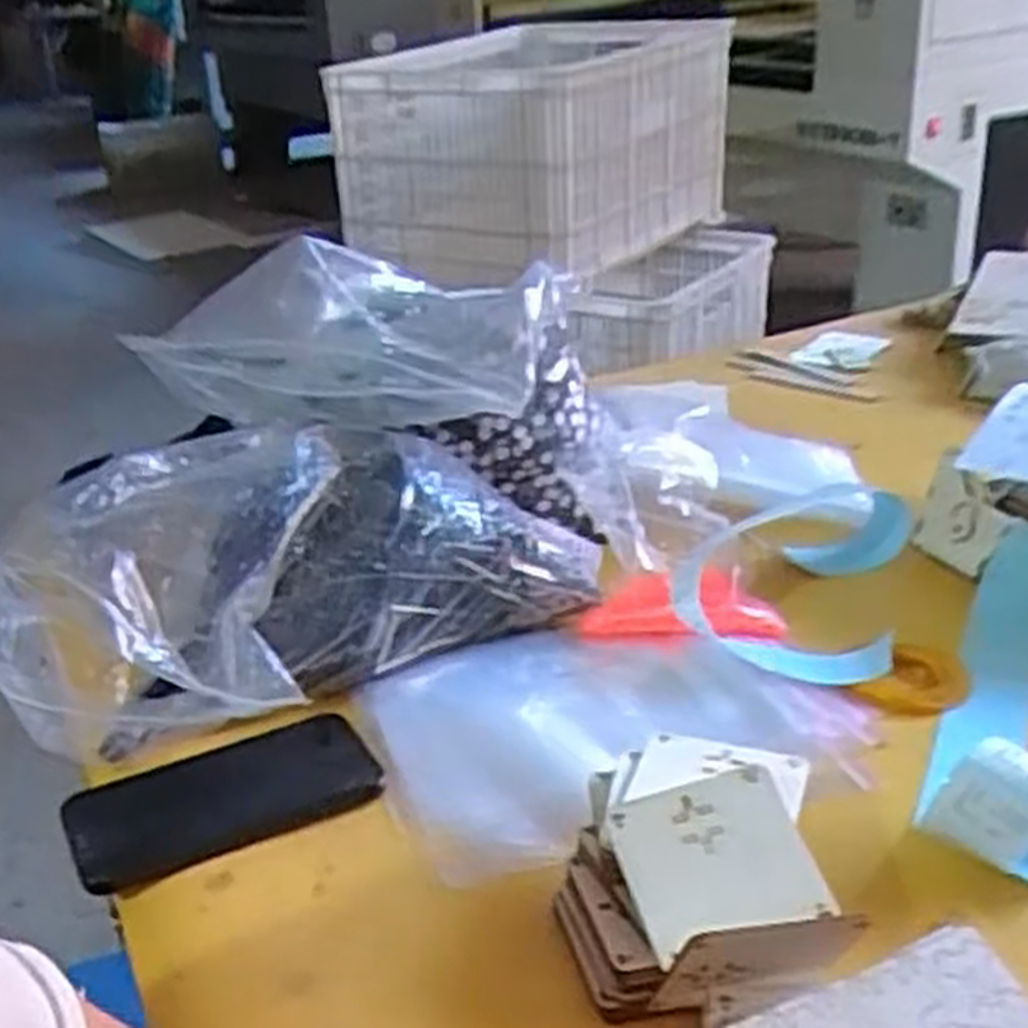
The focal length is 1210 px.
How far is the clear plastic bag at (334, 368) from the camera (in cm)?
80.5
